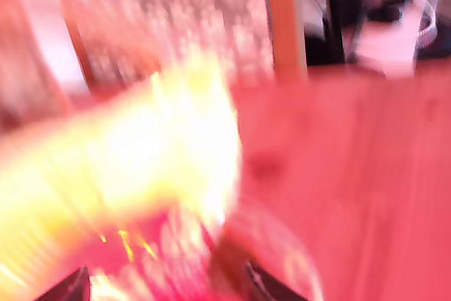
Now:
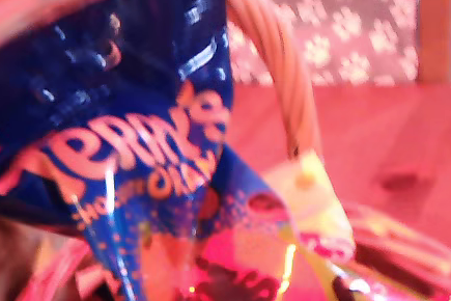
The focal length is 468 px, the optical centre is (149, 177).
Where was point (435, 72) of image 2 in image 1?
[288, 57]
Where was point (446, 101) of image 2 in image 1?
[297, 82]
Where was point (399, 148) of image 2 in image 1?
[262, 127]
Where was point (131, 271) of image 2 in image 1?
moved
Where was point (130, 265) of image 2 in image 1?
moved
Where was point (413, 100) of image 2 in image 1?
[271, 83]
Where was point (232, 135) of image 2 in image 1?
hidden
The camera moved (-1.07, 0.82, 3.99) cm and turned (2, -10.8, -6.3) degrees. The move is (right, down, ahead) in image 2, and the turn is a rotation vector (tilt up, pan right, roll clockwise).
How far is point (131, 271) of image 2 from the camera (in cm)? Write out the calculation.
Same point in image 1: it moved, so can't triangulate
Estimated depth ~ 9.5 cm
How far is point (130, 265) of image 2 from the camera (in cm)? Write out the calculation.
Same point in image 1: it moved, so can't triangulate
Estimated depth ~ 9.6 cm
